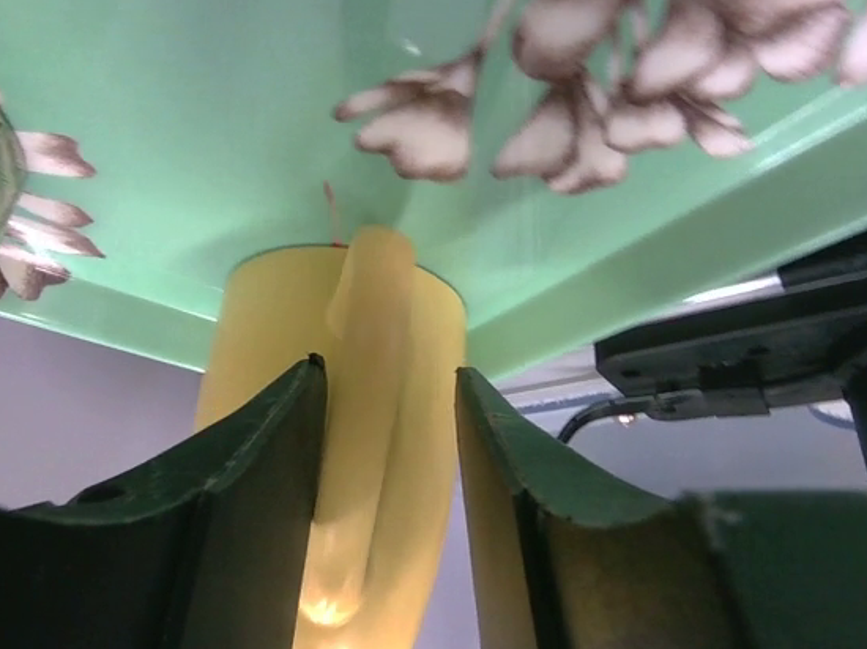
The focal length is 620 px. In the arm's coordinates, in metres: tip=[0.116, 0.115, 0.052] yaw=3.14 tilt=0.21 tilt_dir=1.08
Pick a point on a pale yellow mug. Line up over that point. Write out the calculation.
Pale yellow mug: at (364, 394)
Going straight down, the gripper lands at: (388, 368)
Offset right in the picture ≈ -0.005 m
Offset up in the picture ≈ -0.002 m
Picture right, in the arm's axes = (cos(yaw), sin(yaw)) = (cos(3.14), sin(3.14)) = (-1.000, 0.002)
Picture up, in the arm's axes = (-sin(yaw), cos(yaw)) = (-0.002, -1.000)
Move = offset right · picture right + offset up · picture up = -0.005 · (-1.000, 0.002) + (-0.002) · (-0.002, -1.000) = (0.005, 0.002) m
Goal = tip + move = (0.116, 0.115) + (0.005, 0.002) = (0.121, 0.117) m
Distance to move = √(0.005² + 0.002²) = 0.005 m
Already lined up (within 0.02 m)? 0.005 < 0.02, so yes
